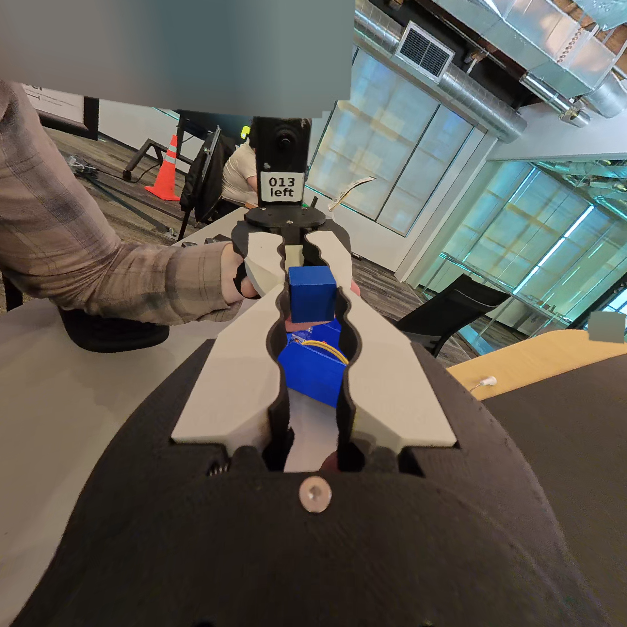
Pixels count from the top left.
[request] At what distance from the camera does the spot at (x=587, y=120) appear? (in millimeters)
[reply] 2888 mm
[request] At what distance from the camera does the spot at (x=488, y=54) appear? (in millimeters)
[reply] 3107 mm
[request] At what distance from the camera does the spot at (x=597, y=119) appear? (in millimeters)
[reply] 2843 mm
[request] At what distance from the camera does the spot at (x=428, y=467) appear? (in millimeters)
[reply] 58 mm
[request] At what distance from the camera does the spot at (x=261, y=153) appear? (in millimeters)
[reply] 217 mm
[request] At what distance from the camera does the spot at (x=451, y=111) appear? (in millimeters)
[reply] 4302 mm
